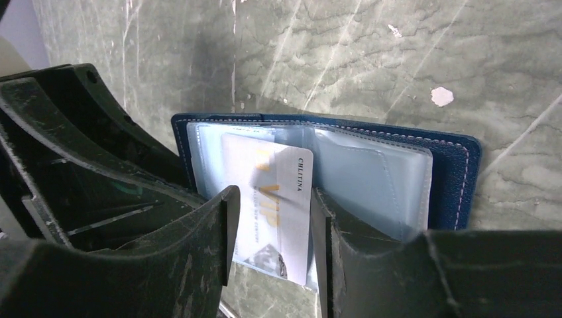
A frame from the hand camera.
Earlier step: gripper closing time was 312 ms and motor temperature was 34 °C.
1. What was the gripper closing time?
The gripper closing time was 312 ms.
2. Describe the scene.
A dark blue wallet with light stitching lies open on a grey, marble-patterned surface. A white card with yellowish markings sits in it, between the black gripper fingers. Another black part of the device fills the left side of the view.
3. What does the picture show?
It shows a black gripper at a white card in an open dark blue wallet on a grey marbled surface.
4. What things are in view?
A dark blue wallet, a white card, black gripper parts and a grey marbled surface are in view.
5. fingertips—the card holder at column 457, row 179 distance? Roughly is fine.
0.08 m in a straight line.
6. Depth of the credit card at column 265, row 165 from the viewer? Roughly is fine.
0.15 m, roughly.
